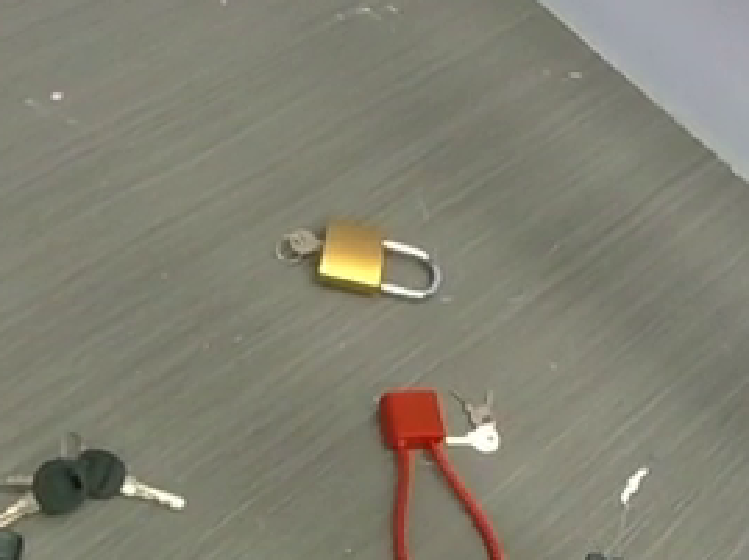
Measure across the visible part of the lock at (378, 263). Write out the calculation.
Physical size ≈ 10.7 cm
Edge pixels: (284, 237), (440, 280)
Size in the image = √((440 − 284)² + (280 − 237)²) = 162 px
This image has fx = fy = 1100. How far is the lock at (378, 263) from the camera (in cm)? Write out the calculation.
Distance = focal length × physical size / size in the image = 1100 × 10.7 / 162 = 72.7 cm
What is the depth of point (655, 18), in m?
0.873
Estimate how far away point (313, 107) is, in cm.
78.2
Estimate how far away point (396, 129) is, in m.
0.787
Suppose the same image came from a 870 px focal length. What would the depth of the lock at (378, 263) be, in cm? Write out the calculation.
Distance = focal length × physical size / size in the image = 870 × 10.7 / 162 = 57.5 cm
